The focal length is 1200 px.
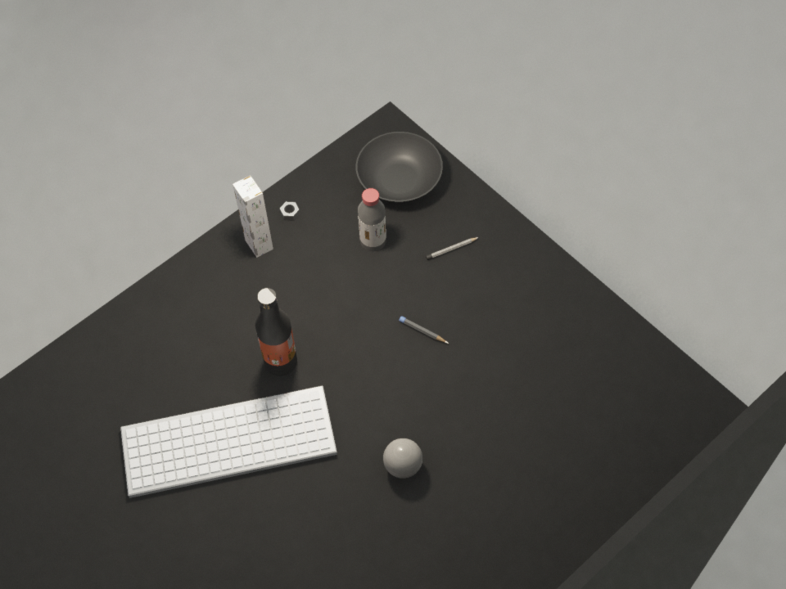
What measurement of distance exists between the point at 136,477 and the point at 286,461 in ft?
0.84

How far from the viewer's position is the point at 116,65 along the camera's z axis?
3.70 meters

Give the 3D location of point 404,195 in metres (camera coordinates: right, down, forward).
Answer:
(0.022, -0.194, 2.339)

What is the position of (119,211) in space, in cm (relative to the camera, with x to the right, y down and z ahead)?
(-77.7, -23.6, 341.8)

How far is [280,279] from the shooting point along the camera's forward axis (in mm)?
2251

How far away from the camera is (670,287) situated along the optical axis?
128.30 inches

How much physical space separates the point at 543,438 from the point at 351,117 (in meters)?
1.73

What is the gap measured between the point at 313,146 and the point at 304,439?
1613 millimetres

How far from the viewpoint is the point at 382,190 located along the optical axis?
2.35 metres

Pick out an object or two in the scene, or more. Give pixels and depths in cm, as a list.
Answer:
- bottle (372, 221): 219.2 cm
- box (253, 216): 216.6 cm

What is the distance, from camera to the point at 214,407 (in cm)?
211.8

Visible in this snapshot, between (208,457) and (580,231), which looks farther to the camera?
(580,231)

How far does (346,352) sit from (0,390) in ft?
2.04

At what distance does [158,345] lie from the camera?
2.18 m

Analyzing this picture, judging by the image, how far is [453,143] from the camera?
138.64 inches

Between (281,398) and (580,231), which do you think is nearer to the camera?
(281,398)

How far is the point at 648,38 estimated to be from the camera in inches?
146.28
